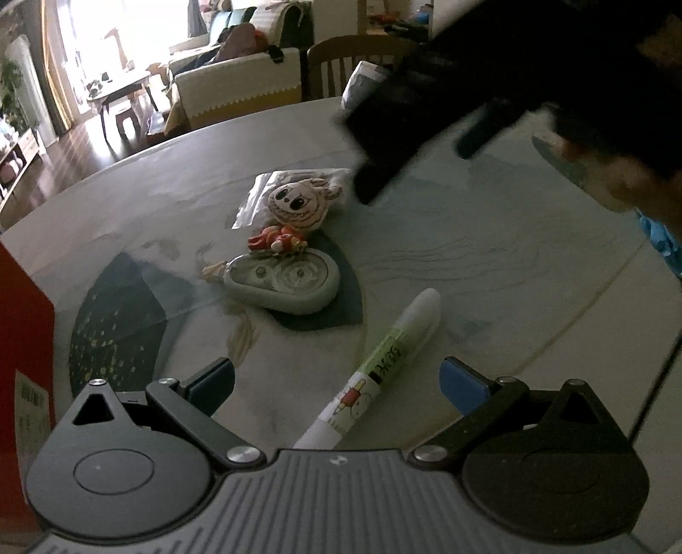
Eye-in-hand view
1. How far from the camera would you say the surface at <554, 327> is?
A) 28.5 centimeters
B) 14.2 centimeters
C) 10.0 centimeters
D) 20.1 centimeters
D)
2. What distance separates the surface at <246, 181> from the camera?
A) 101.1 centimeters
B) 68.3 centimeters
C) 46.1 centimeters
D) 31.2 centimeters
D)
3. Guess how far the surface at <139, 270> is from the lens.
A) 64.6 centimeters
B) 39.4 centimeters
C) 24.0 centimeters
C)
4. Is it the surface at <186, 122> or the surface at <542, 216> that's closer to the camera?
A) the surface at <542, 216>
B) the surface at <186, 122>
A)
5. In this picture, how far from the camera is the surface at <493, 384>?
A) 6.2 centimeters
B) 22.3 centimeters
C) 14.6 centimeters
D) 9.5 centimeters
D)
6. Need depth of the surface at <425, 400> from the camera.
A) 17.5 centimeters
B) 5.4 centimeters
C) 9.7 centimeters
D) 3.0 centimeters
A)
